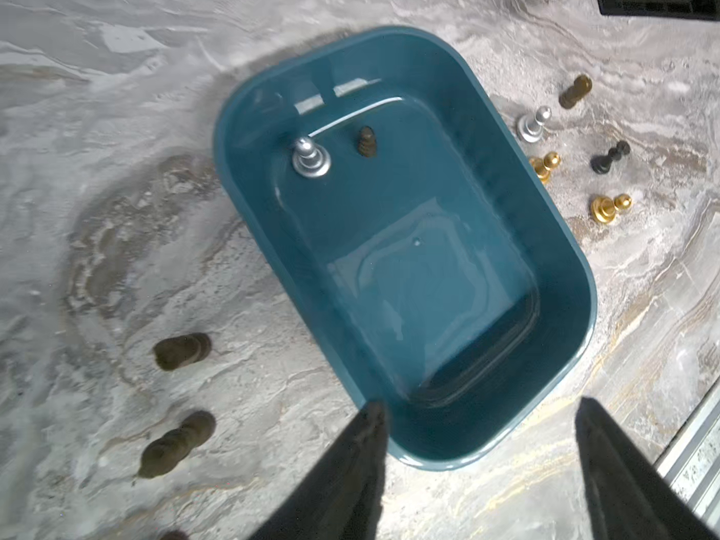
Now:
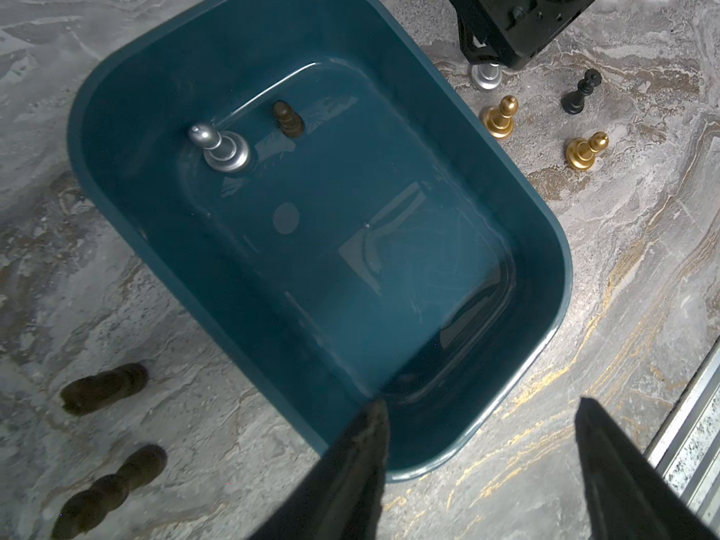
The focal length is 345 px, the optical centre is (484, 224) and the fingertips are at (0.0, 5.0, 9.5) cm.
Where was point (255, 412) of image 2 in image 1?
[298, 395]
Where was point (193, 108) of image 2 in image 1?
[292, 121]
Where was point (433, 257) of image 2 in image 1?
[470, 279]
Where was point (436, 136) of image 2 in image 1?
[487, 174]
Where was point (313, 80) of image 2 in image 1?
[391, 112]
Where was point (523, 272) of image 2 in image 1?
[547, 304]
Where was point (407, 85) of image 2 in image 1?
[473, 130]
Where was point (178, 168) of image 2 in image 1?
[271, 168]
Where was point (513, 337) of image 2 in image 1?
[535, 362]
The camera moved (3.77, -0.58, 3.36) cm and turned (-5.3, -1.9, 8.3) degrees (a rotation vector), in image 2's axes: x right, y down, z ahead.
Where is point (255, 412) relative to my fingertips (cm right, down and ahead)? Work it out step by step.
In image 1: (298, 395)
Lens distortion: small
Without the rotation = (298, 395) rotated by (5.3, 1.9, -8.3) degrees = (343, 377)
Disparity in x = 343 - 255 = 88 px
Pixels from centre = 343 - 484 = -141 px
Depth = (focal length × move right - pixels from centre × move ahead) / disparity = (345 × 3.77 - (-141) × 3.36) / 88 = (1300.65 - (-473.76)) / 88 = 1774.41 / 88 = 20.2 cm
Right of the camera ≈ -13.5 cm
Down from the camera ≈ 10.4 cm
Offset = (right, down, depth) - fingertips = (-13.5, 10.4, 20.2) - (0.0, 5.0, 9.5) = (-13.5, 5.4, 10.7) cm
Would closing now pinch that exact spot? no
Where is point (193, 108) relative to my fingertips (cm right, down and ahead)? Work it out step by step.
In image 1: (292, 121)
Lens distortion: small
Without the rotation = (292, 121) rotated by (5.3, 1.9, -8.3) degrees = (286, 116)
Disparity in x = 286 - 193 = 93 px
Pixels from centre = 286 - 484 = -198 px
Depth = (focal length × move right - pixels from centre × move ahead) / disparity = (345 × 3.77 - (-198) × 3.36) / 93 = (1300.65 - (-665.28)) / 93 = 1965.93 / 93 = 21.1 cm
Right of the camera ≈ -17.9 cm
Down from the camera ≈ -6.6 cm
Offset = (right, down, depth) - fingertips = (-17.9, -6.6, 21.1) - (0.0, 5.0, 9.5) = (-17.9, -11.6, 11.6) cm
Would closing now pinch that exact spot? no
